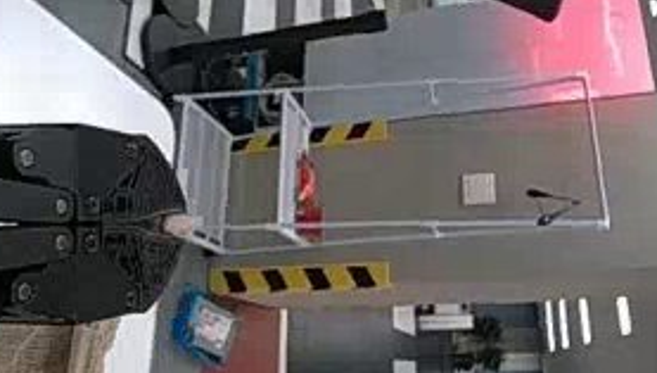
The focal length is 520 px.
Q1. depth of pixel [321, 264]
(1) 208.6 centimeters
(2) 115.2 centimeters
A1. 1

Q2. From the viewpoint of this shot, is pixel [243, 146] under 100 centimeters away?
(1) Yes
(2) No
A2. 2

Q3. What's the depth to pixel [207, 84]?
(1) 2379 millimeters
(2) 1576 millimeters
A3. 1

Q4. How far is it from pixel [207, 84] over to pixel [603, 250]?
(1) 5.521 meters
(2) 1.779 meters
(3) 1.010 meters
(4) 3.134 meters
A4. 2

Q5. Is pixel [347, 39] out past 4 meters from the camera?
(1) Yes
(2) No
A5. 2

